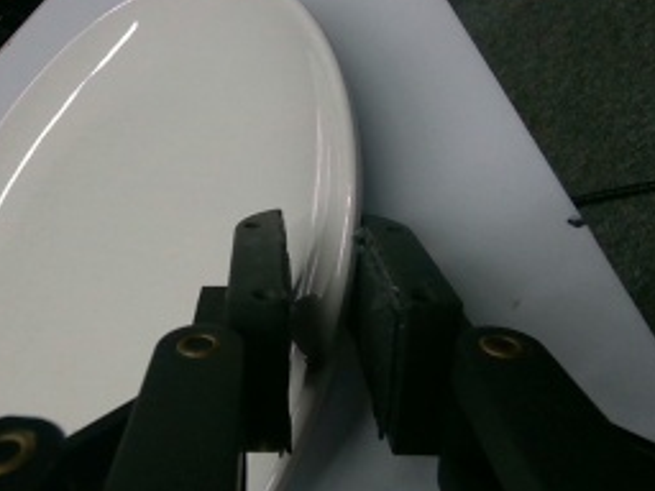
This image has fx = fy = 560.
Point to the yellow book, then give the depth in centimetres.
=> no yellow book in view
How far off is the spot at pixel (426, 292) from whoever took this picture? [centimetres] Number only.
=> 7.3
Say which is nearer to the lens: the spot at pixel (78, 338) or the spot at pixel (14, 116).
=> spot at pixel (78, 338)
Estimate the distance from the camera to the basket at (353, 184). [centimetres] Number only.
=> not in frame
